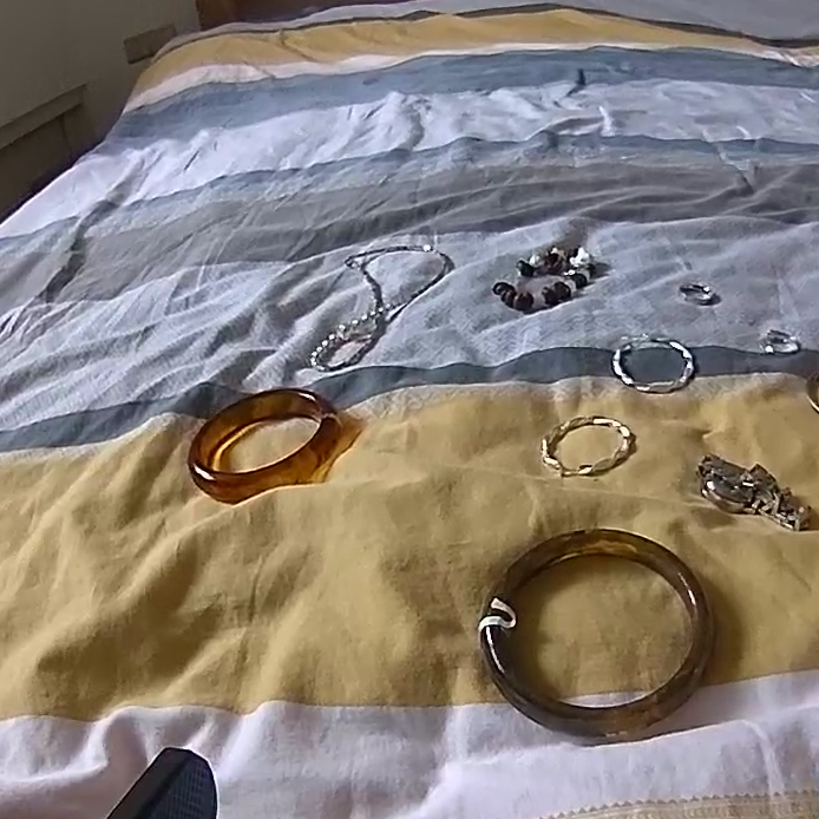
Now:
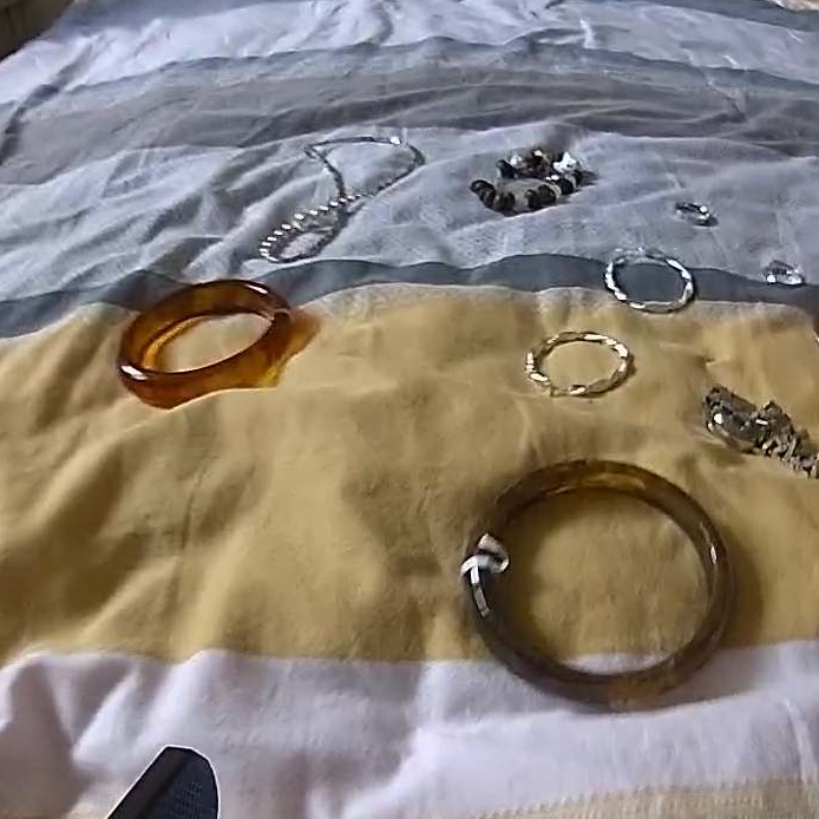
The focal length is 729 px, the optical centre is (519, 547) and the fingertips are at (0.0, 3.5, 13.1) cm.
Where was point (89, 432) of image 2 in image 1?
[167, 525]
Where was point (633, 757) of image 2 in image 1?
[617, 778]
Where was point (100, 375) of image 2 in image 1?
[175, 477]
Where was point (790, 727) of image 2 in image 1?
[758, 750]
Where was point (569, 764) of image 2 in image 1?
[564, 785]
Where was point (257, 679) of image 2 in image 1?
[311, 723]
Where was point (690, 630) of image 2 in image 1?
[674, 669]
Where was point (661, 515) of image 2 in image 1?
[652, 573]
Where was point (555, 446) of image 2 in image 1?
[559, 520]
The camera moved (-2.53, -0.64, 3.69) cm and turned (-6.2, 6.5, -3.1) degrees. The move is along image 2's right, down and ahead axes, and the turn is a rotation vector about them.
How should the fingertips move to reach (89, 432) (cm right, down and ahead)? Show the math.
Same point in image 1: (167, 525)
Lens distortion: too large to triangulate
Depth ≈ 23.9 cm
Right of the camera ≈ -16.3 cm
Down from the camera ≈ -4.4 cm
Offset = (right, down, depth) − fingertips = (-16.3, -4.4, 23.9) − (0.0, 3.5, 13.1) = (-16.3, -7.9, 10.8) cm
If I closed now, would that point be between the fingertips? no
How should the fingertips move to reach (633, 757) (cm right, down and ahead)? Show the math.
Same point in image 1: (617, 778)
Lens distortion: small
Corrected for the turn = (617, 778) rotated by (6.2, -6.5, 3.1) degrees = (522, 695)
Disparity in x = 522 − 633 = -111 px
Pixels from centre = 522 − 519 = 3 px
Depth = (focal length × move right − pixels from centre × move ahead) / disparity = (729 × (-2.53) − 3 × 3.69) / (-111) = (-1844.37 − 11.07) / (-111) = -1855.44 / (-111) = 16.7 cm
Right of the camera ≈ 2.7 cm
Down from the camera ≈ 5.0 cm
Offset = (right, down, depth) − fingertips = (2.7, 5.0, 16.7) − (0.0, 3.5, 13.1) = (2.7, 1.5, 3.6) cm
If I closed now, would that point be between the fingertips? no
